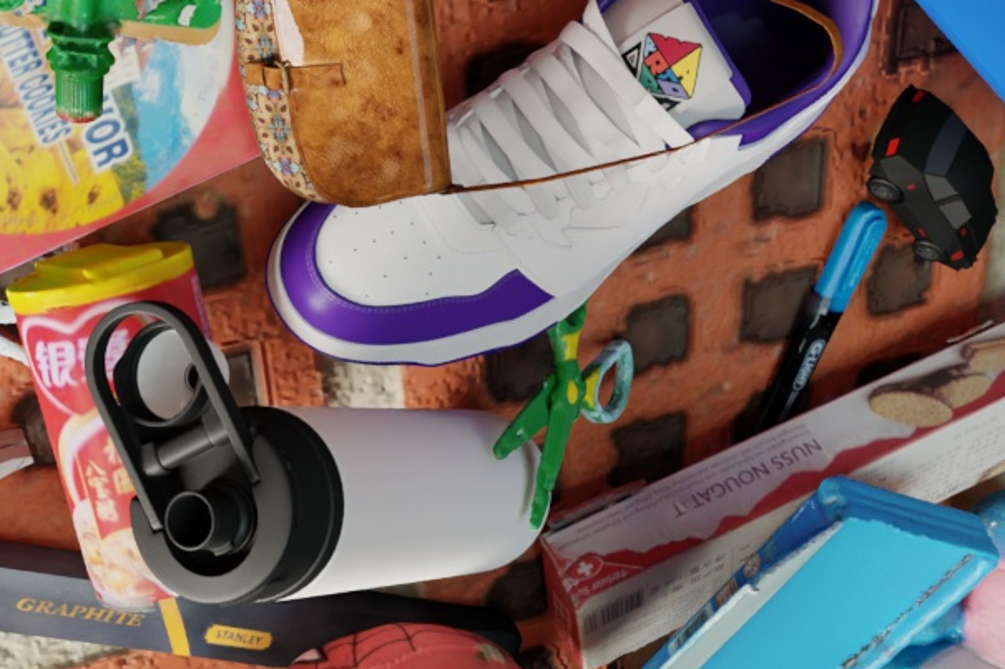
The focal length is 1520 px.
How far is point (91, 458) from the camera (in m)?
0.523
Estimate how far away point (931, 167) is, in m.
0.635
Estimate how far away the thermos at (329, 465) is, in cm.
55.7
